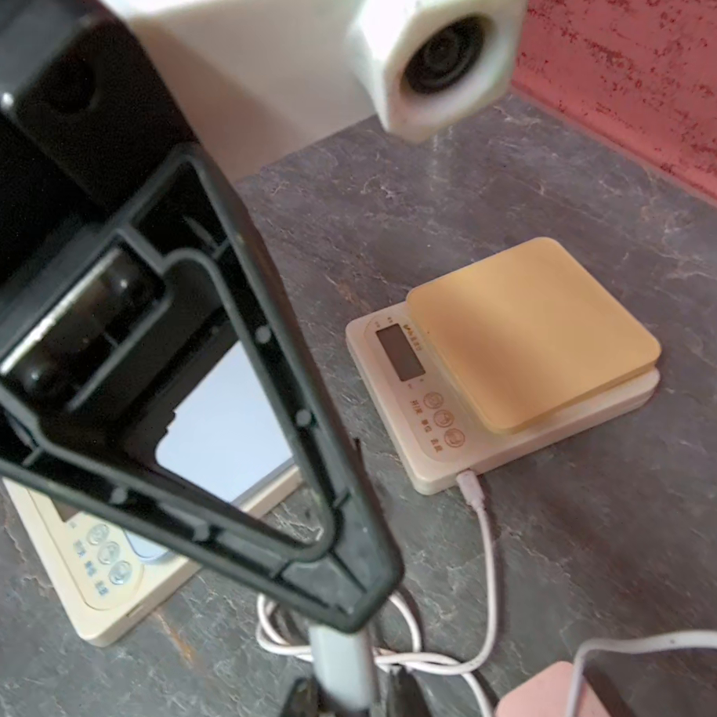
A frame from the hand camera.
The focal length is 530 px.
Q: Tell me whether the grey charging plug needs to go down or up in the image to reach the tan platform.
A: up
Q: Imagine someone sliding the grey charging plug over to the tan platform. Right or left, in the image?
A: right
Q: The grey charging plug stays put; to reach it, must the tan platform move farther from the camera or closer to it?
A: closer
